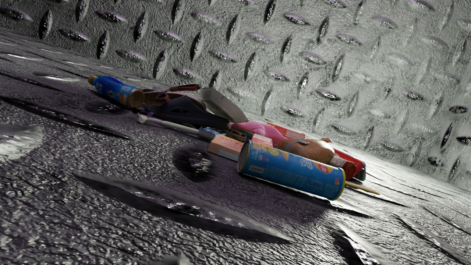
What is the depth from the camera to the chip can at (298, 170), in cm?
68.6
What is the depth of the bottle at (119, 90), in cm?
100.5
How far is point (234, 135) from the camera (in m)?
1.04
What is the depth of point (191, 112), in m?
1.01
